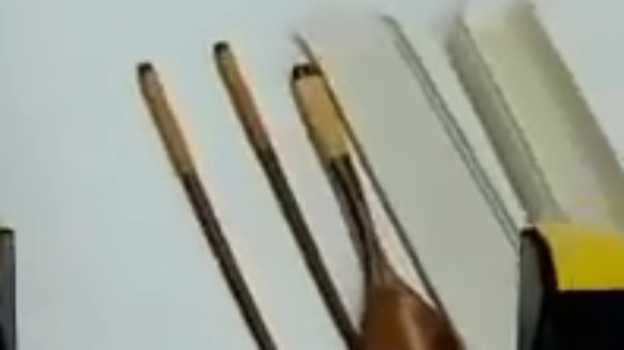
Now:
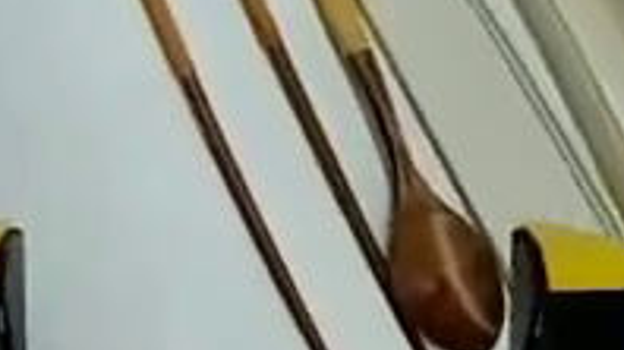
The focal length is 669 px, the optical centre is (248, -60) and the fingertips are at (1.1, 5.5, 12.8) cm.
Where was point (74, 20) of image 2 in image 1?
[86, 118]
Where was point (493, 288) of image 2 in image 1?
out of view
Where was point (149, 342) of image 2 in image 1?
out of view
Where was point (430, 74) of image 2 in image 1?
[400, 178]
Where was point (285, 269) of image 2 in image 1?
[270, 341]
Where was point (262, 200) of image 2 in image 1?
[252, 283]
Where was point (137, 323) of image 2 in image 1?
out of view
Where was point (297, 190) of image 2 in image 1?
[283, 276]
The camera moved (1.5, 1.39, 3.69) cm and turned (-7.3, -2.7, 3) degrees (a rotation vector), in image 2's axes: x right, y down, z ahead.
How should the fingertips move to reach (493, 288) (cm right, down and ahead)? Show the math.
Match in image 1: out of view, so can't triangulate
Depth by eye ≈ 20.6 cm
Right of the camera ≈ 8.8 cm
Down from the camera ≈ 12.5 cm
Offset = (right, down, depth) - fingertips = (8.8, 12.5, 20.6) - (1.1, 5.5, 12.8) = (7.7, 7.0, 7.8) cm
Would the fingertips close on that exact spot? no
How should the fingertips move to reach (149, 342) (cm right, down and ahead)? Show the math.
Match in image 1: out of view, so can't triangulate
Depth by eye ≈ 19.6 cm
Right of the camera ≈ -3.4 cm
Down from the camera ≈ 13.6 cm
Offset = (right, down, depth) - fingertips = (-3.4, 13.6, 19.6) - (1.1, 5.5, 12.8) = (-4.5, 8.1, 6.8) cm
Would the fingertips close on that exact spot? no
